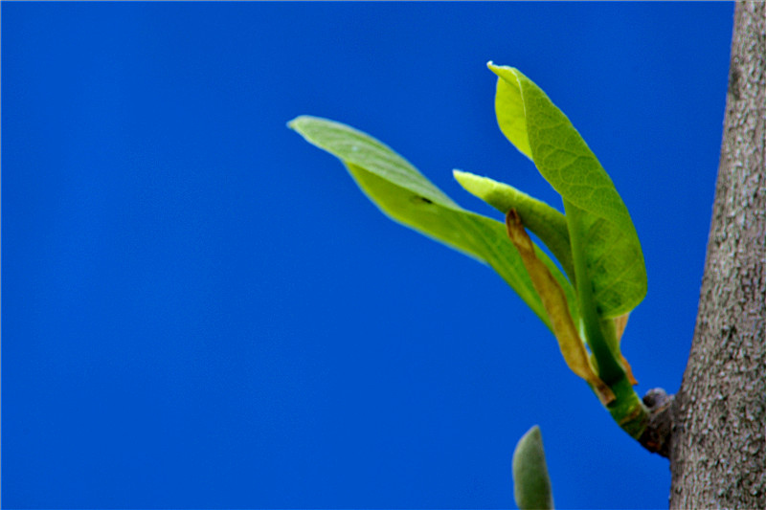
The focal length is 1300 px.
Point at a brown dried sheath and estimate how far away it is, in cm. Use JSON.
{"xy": [555, 308], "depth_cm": 19.7}
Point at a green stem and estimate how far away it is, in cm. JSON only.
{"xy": [602, 334], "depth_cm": 19.5}
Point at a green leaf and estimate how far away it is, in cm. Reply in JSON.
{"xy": [422, 204], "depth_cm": 20.9}
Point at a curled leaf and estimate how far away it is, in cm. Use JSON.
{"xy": [575, 190], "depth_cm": 18.3}
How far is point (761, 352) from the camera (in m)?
0.179
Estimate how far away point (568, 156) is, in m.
0.182
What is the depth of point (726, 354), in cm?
18.2
